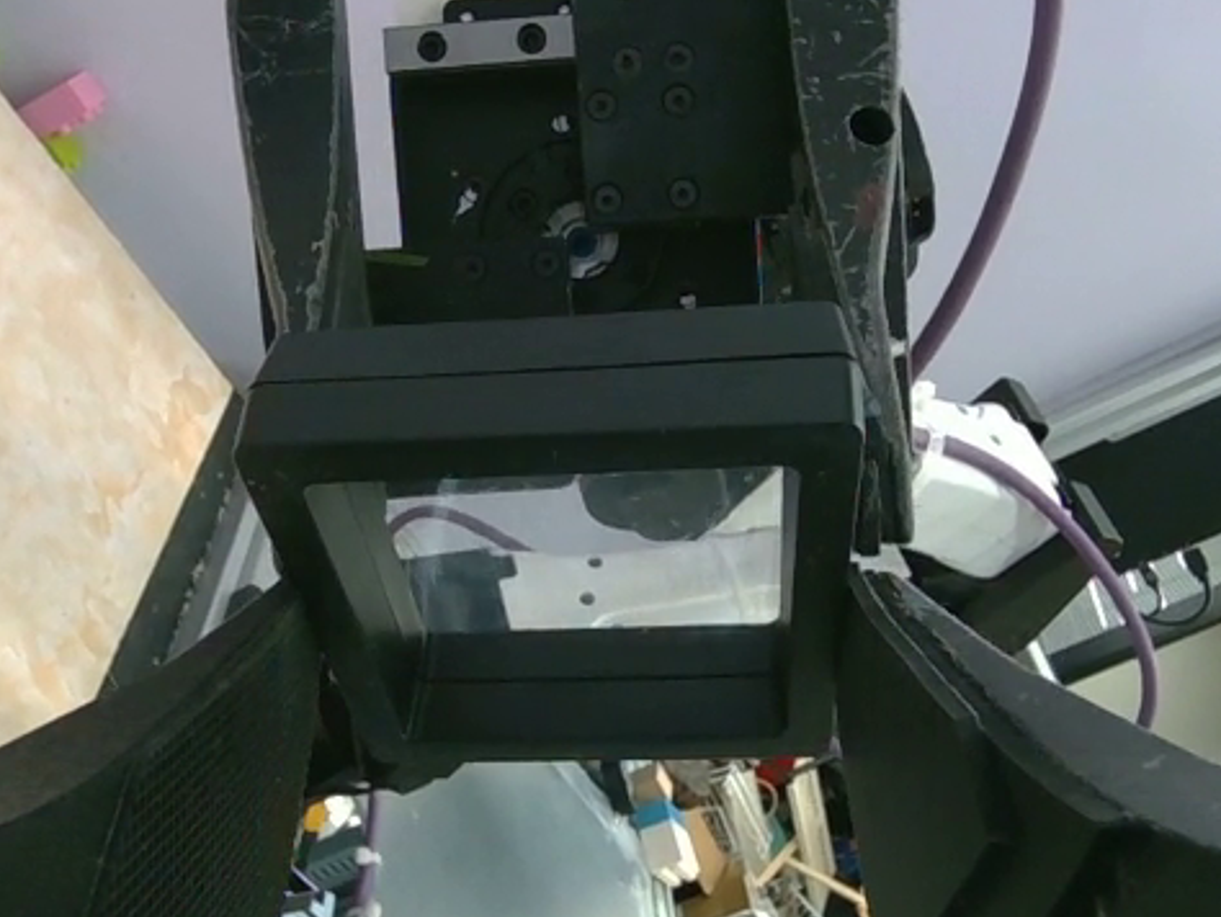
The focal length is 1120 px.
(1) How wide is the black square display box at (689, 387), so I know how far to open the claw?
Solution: About 6.8 centimetres
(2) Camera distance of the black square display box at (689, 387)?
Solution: About 12.2 centimetres
